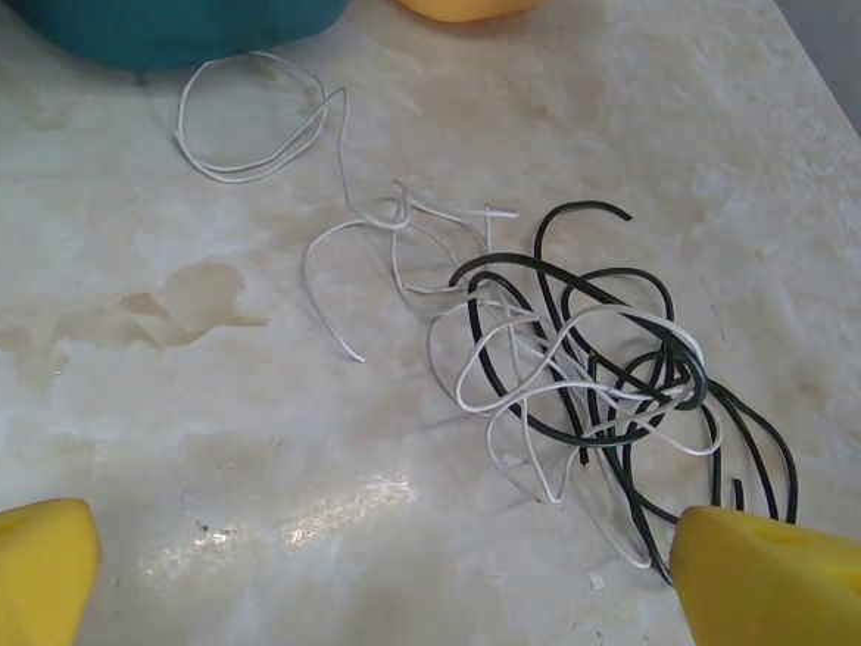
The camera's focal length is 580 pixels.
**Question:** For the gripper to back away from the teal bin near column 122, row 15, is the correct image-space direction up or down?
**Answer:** down

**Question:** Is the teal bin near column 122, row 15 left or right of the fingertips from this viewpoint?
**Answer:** left

